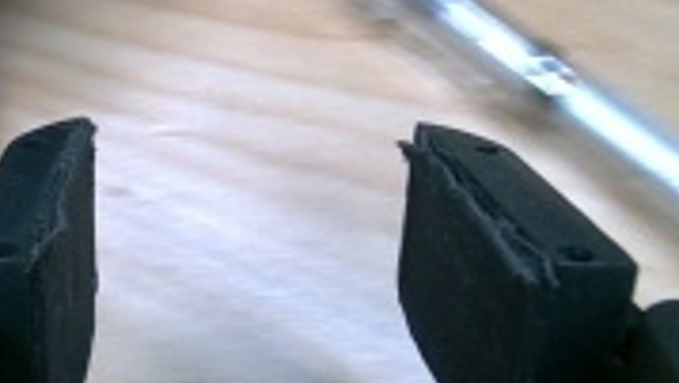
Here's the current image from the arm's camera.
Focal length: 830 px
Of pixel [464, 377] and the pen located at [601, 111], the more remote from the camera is the pen located at [601, 111].
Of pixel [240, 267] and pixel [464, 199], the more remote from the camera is pixel [240, 267].
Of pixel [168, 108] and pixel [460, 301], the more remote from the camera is pixel [168, 108].
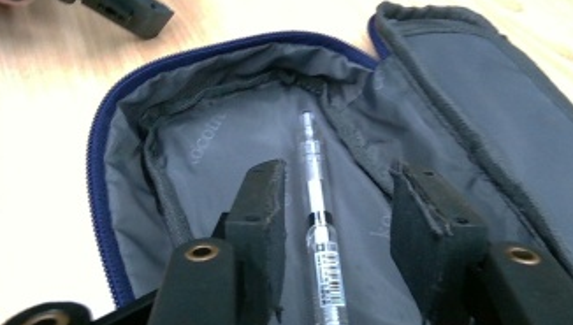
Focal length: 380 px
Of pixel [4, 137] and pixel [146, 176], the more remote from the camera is pixel [4, 137].
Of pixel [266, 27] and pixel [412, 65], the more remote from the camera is pixel [266, 27].
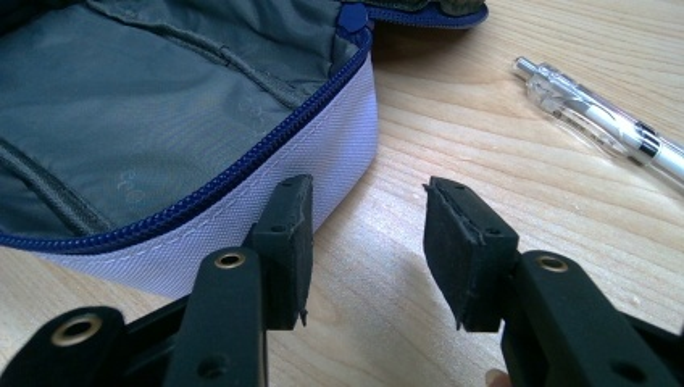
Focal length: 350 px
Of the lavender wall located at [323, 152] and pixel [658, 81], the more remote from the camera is pixel [658, 81].
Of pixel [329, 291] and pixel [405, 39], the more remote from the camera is pixel [405, 39].
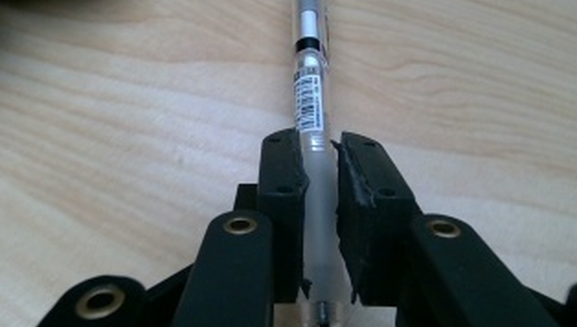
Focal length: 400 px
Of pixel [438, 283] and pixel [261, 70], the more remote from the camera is pixel [261, 70].
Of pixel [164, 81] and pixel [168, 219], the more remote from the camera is pixel [164, 81].
